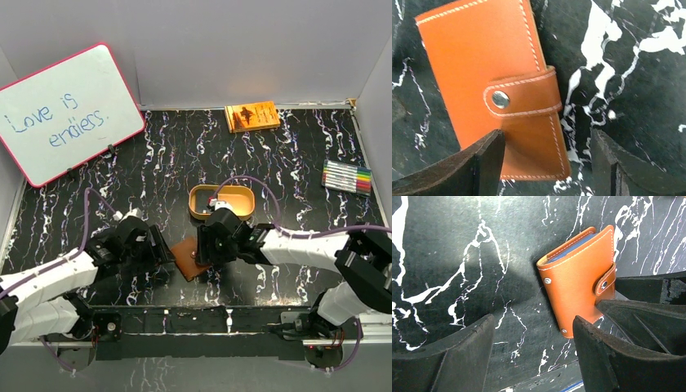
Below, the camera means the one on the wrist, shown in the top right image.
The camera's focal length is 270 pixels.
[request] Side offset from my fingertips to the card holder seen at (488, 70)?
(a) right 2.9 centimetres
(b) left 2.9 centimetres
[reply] b
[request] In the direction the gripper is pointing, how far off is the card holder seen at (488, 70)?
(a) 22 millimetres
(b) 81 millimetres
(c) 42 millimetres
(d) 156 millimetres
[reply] a
